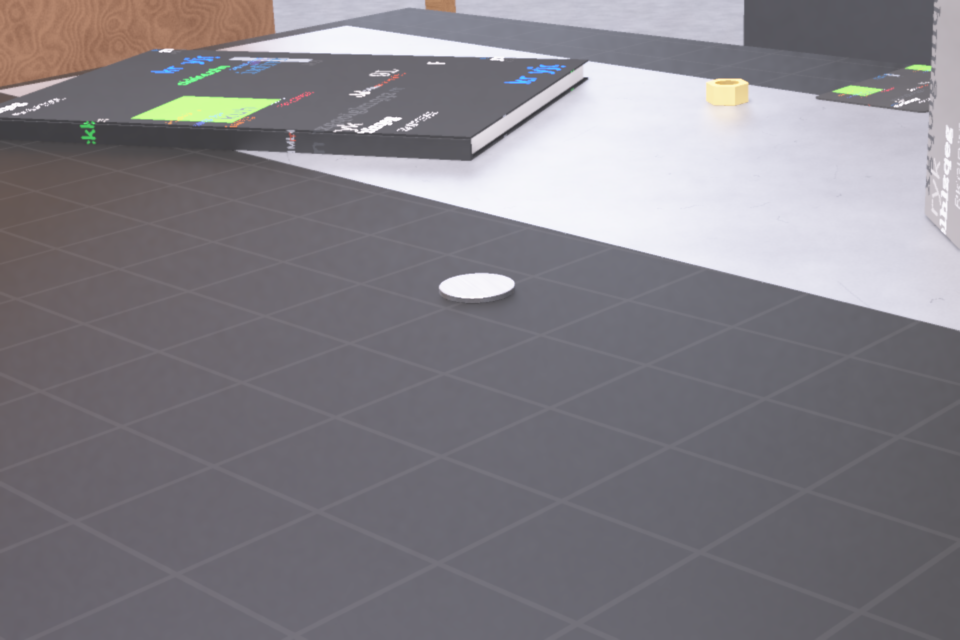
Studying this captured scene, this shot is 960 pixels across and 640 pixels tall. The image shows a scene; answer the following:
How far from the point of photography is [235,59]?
82.6 cm

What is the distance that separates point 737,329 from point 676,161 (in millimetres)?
188

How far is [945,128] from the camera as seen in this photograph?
522mm

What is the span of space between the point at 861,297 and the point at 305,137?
0.271 metres

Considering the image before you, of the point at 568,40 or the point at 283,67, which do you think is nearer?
the point at 283,67

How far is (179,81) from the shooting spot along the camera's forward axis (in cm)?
77.8

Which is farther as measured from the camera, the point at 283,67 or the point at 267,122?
the point at 283,67

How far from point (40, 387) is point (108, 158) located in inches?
10.16

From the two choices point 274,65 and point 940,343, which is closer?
point 940,343

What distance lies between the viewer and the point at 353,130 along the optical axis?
0.666 metres

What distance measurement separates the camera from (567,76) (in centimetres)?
76.4

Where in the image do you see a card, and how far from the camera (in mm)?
(889,91), 731 mm

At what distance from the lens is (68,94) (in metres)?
0.760

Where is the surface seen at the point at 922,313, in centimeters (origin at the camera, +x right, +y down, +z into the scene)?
(12.2, -0.2, 46.2)

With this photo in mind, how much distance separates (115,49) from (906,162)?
1.945 ft

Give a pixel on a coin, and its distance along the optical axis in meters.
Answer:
(477, 288), 0.494 meters

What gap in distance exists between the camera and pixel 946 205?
0.525m

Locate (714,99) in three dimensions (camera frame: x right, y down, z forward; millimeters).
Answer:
(101, -95, 722)

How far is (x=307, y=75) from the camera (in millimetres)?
779
